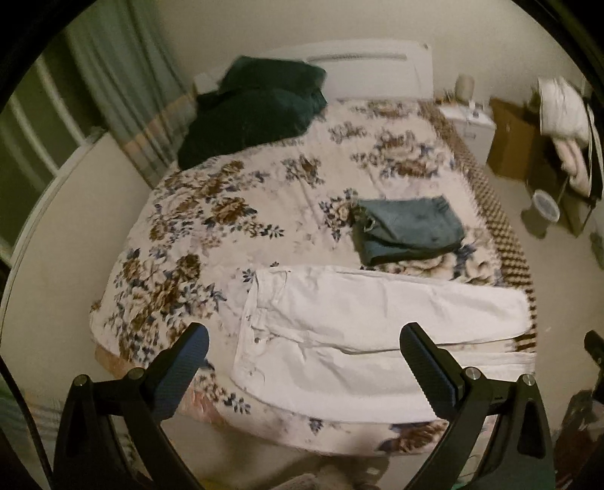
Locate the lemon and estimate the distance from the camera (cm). no lemon in this image
Can you tell how far the spot at pixel 273,241 is from the camera? roughly 75.0 centimeters
